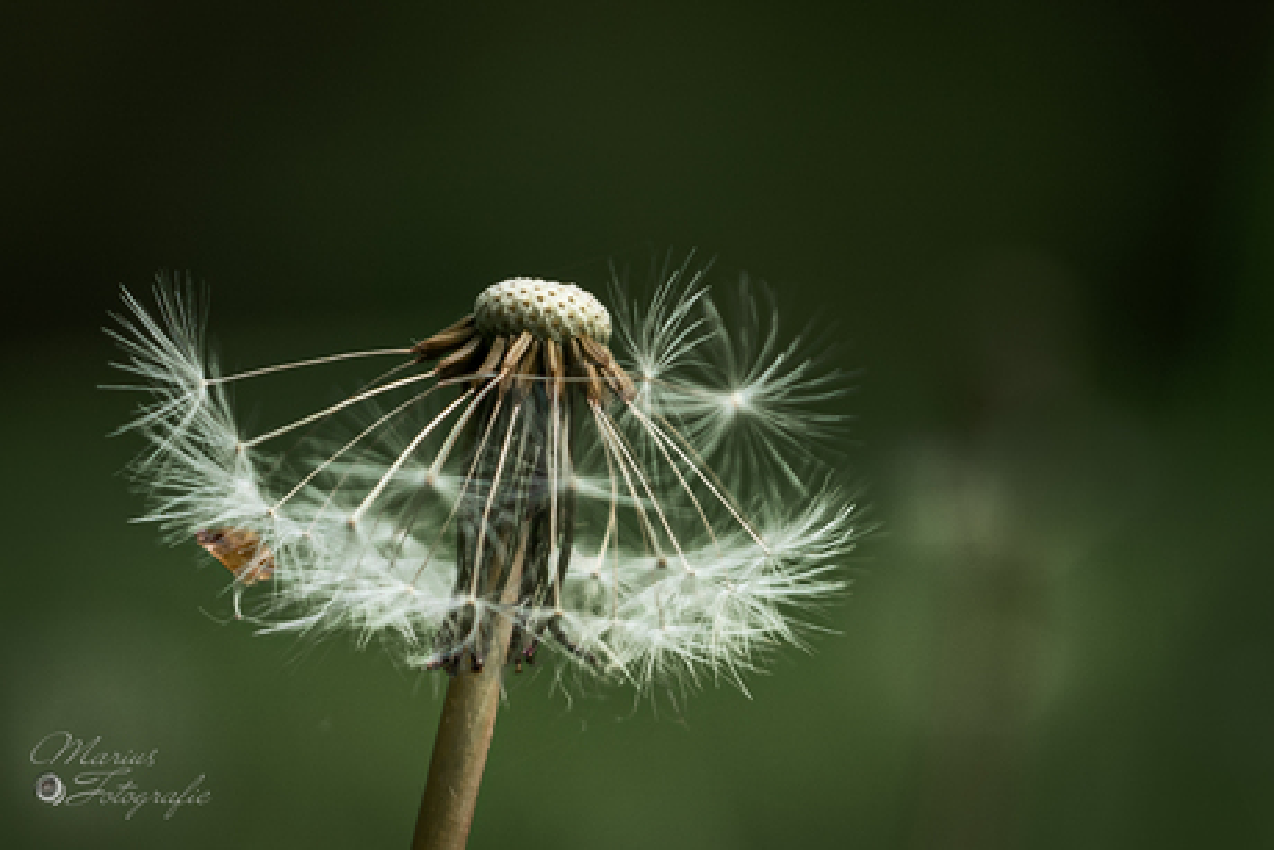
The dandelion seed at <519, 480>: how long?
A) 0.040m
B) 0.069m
A
